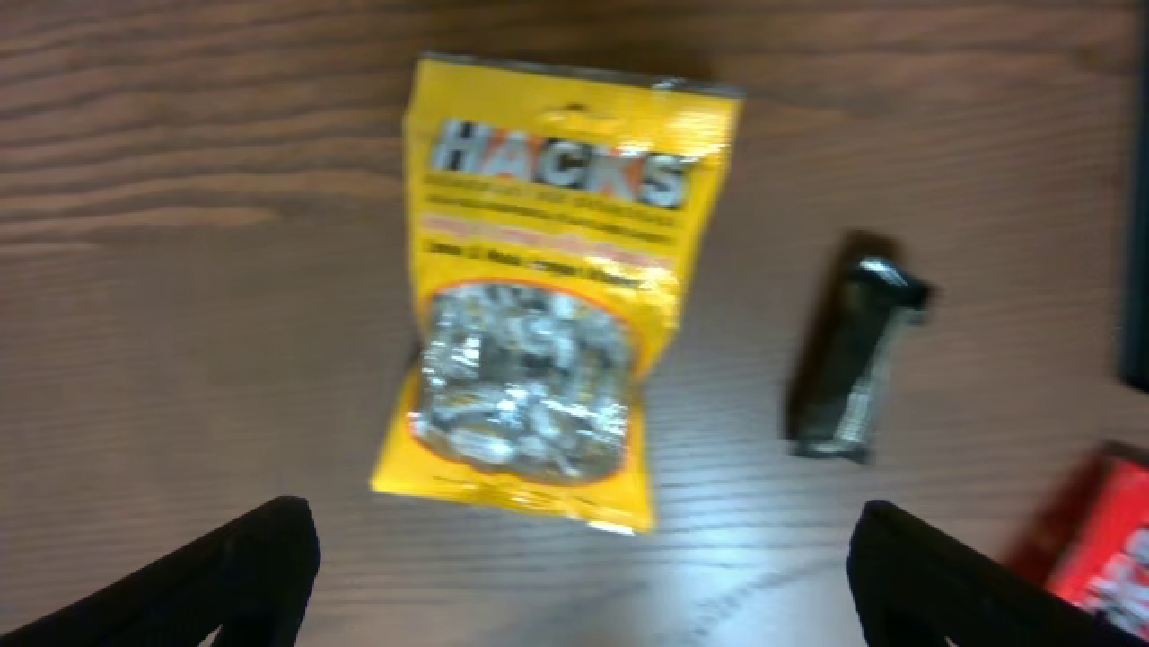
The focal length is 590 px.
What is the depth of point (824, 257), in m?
0.225
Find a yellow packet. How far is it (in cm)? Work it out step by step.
Pixel: (568, 159)
Opposite edges: (509, 507), (579, 68)
Apparent size = √((579 - 509)² + (507 - 68)²) = 445 px
Real size ≈ 16.3 cm
Distance = focal length · real size / apparent size = 590 · 16.3 / 445 = 21.6 cm
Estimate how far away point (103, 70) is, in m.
0.216
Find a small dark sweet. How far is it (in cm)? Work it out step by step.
Pixel: (880, 304)
Opposite edges: (822, 457), (894, 267)
Apparent size = √((894 - 822)² + (457 - 267)²) = 203 px
Real size ≈ 7.6 cm
Distance = focal length · real size / apparent size = 590 · 7.6 / 203 = 22.1 cm
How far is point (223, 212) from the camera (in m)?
0.227
